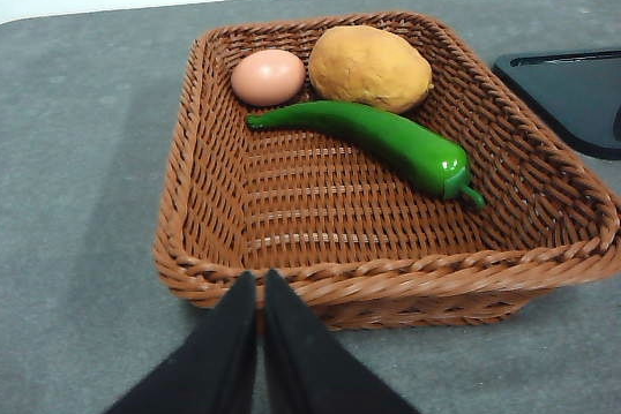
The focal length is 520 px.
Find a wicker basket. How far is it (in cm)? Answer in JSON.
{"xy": [195, 230], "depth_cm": 24.0}
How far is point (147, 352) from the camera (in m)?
0.246
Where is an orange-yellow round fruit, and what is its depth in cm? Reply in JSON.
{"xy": [369, 68], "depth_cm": 36.1}
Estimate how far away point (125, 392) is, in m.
0.230
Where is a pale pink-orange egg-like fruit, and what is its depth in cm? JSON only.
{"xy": [269, 76], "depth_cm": 39.6}
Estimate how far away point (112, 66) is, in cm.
53.9
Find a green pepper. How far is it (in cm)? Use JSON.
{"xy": [379, 140], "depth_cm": 32.6}
